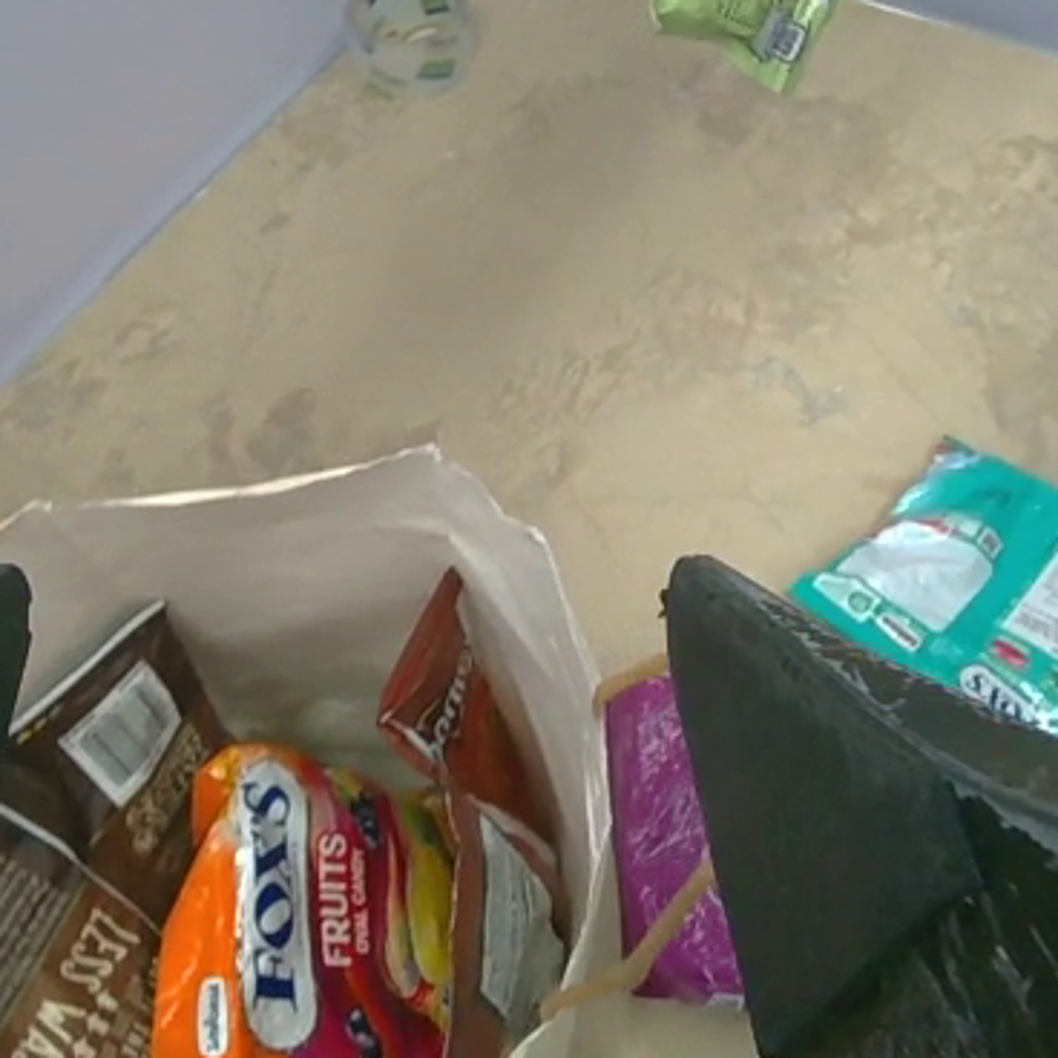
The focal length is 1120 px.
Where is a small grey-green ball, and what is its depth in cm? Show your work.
Location: (412, 21)
Endpoints: (349, 31), (475, 31)
Size in pixels = 475 - 349 = 126 px
Actual size ~ 9.6 cm
Depth = focal length * actual size / size in pixels = 1120 * 9.6 / 126 = 85.3 cm
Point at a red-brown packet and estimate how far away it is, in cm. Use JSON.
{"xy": [447, 705], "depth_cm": 38.5}
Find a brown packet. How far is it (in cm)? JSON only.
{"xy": [90, 803], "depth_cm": 39.2}
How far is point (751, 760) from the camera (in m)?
0.114
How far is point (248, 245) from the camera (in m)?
0.791
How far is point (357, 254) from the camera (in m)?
0.774
